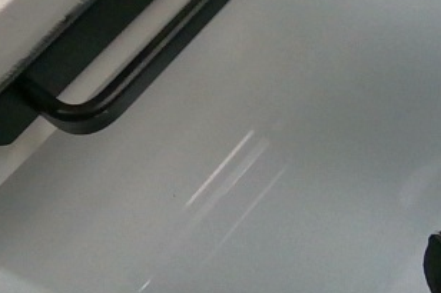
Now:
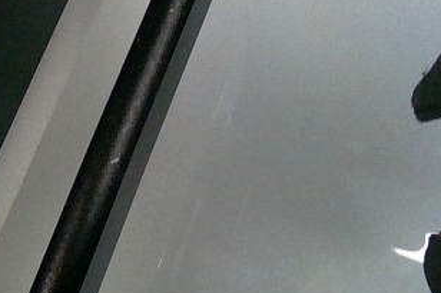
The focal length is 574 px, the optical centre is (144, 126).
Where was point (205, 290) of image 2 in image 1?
[216, 171]
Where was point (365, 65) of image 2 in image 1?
[371, 76]
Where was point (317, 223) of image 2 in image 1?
[301, 156]
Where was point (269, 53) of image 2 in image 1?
[312, 50]
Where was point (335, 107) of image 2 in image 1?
[341, 94]
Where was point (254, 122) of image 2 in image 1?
[286, 87]
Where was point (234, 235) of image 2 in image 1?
[247, 146]
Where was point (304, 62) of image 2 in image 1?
[332, 62]
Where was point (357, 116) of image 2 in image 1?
[353, 104]
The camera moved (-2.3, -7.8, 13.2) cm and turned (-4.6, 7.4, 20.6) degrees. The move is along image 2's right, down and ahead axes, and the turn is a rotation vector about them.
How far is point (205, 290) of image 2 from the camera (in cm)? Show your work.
In image 1: (216, 171)
Lens distortion: small
Corrected for the turn = (216, 171) rotated by (4.6, -7.4, -20.6) degrees = (146, 111)
Parallax in y = 111 - 290 = -179 px
Pixels from centre = 111 - 126 = -15 px
Depth = (focal length · move down - pixels from centre · move ahead) / parallax = (574 · (-7.8) - (-15) · 13.2) / (-179) = (-4477.2 - (-198)) / (-179) = -4279.2 / (-179) = 23.9 cm
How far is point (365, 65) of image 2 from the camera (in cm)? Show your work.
In image 1: (371, 76)
Lens distortion: small
Corrected for the turn = (371, 76) rotated by (4.6, -7.4, -20.6) degrees = (254, -29)
Parallax in x = 254 - 365 = -111 px
Pixels from centre = 254 - 144 = 110 px
Depth = (focal length · move right - pixels from centre · move ahead) / parallax = (574 · (-2.3) - 110 · 13.2) / (-111) = (-1320.2 - 1452) / (-111) = -2772.2 / (-111) = 25.0 cm
